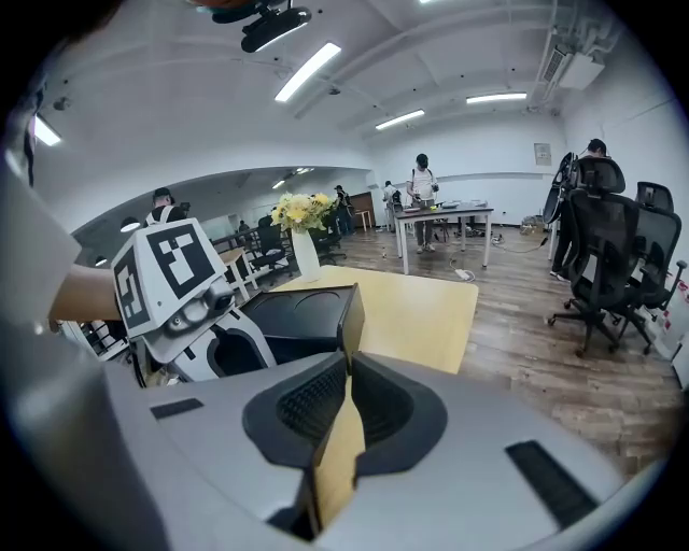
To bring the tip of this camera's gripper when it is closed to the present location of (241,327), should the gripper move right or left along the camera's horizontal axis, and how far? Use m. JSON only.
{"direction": "left", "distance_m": 0.111}

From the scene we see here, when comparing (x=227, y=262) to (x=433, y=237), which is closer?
(x=227, y=262)

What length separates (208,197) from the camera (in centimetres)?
308.5

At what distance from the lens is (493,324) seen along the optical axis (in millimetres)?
990

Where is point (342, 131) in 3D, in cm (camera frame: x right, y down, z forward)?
(-14.5, -409.7, 369.8)

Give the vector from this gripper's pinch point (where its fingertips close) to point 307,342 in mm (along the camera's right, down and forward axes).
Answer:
(-45, 31, 93)

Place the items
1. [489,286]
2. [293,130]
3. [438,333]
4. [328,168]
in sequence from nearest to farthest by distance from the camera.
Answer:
[438,333] < [489,286] < [293,130] < [328,168]

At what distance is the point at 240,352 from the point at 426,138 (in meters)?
5.548

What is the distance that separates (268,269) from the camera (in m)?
3.033

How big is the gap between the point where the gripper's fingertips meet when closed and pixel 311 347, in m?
0.107

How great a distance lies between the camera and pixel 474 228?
3.121 metres

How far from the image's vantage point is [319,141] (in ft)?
10.888

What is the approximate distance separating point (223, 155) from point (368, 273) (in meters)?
3.439

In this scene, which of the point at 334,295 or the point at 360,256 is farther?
the point at 360,256

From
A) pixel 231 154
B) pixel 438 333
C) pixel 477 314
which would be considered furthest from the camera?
pixel 231 154

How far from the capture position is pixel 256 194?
395.9 cm

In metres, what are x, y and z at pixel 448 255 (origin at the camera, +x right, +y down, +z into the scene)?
(1.576, -0.343, 2.325)

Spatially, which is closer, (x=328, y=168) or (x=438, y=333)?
(x=438, y=333)

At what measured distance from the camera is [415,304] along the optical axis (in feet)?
1.091

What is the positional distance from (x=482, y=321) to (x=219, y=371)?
1.532 meters

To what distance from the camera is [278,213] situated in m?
0.498

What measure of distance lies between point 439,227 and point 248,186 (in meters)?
5.145

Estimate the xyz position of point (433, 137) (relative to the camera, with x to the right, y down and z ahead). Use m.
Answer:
(2.289, -3.771, 3.289)

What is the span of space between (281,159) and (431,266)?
11.505 ft

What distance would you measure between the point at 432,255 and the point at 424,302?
8.105ft

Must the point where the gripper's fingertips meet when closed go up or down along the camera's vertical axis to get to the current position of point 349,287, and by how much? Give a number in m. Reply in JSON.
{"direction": "up", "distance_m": 0.034}

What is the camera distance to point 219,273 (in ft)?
0.450
